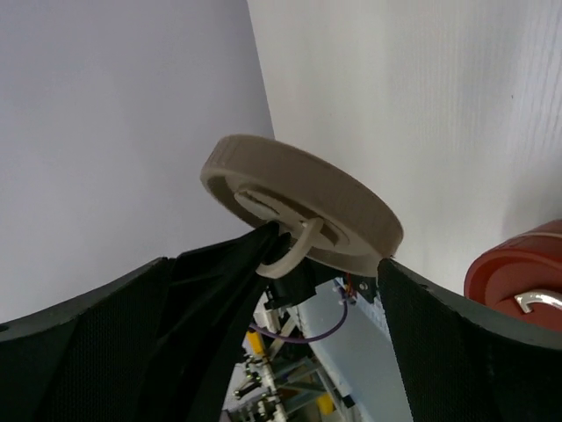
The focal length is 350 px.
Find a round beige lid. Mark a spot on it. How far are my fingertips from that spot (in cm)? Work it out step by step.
Where the fingertips would meet: pixel (272, 260), depth ≈ 14.9 cm
Round beige lid: pixel (264, 179), depth ≈ 13.8 cm
Forward = object depth - fingertip depth = 13.8 - 14.9 = -1.1 cm
Right of the fingertips ≈ -0.3 cm
Down from the fingertips ≈ -3.4 cm
Total distance = √(forward² + right² + down²) = √((-1.1)² + (-0.3)² + (-3.4)²) = 3.6 cm
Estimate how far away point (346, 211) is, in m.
0.136
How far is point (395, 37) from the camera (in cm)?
30.5
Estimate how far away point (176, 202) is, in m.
0.772
